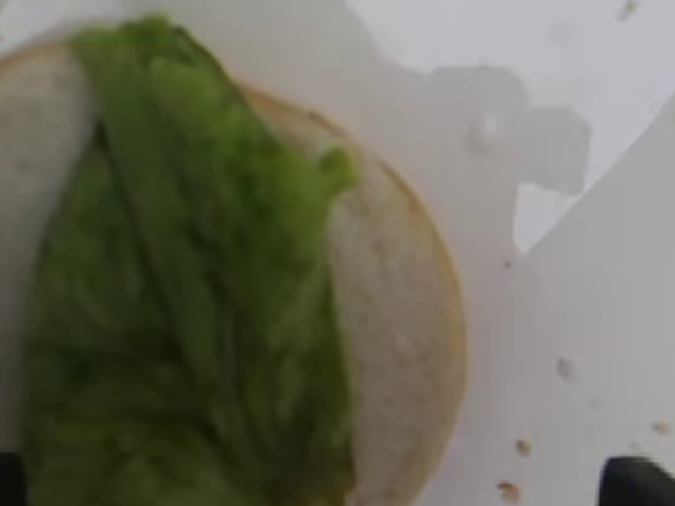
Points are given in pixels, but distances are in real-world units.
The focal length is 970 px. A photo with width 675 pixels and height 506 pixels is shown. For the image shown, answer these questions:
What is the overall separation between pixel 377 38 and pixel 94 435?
0.07 metres

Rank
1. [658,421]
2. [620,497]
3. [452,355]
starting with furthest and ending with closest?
[658,421] > [452,355] > [620,497]

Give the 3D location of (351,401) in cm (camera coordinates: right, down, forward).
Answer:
(0.2, 2.1, 13.8)

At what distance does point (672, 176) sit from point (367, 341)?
51 millimetres

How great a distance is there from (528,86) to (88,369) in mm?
71

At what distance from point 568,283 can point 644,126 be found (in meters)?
0.03

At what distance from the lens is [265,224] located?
11.4cm

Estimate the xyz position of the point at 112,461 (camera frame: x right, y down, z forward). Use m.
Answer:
(-0.028, 0.026, 0.122)

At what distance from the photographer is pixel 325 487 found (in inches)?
5.09

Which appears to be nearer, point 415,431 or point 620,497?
point 620,497

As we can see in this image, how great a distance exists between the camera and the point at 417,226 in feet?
0.43

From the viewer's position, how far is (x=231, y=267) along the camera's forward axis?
115mm

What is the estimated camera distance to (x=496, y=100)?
138 millimetres

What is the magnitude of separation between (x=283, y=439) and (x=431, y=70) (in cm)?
5.4

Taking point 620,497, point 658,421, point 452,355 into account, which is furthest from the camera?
point 658,421

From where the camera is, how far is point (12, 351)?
0.13 m

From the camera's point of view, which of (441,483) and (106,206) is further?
(441,483)

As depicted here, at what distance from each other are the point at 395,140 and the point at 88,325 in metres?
0.05

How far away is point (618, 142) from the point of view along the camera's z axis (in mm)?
141

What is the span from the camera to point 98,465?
0.12 meters

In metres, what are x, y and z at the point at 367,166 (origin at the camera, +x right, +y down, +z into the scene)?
(0.004, -0.011, 0.128)

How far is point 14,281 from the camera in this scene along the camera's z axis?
12.8 centimetres

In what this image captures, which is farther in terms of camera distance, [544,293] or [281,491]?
[544,293]
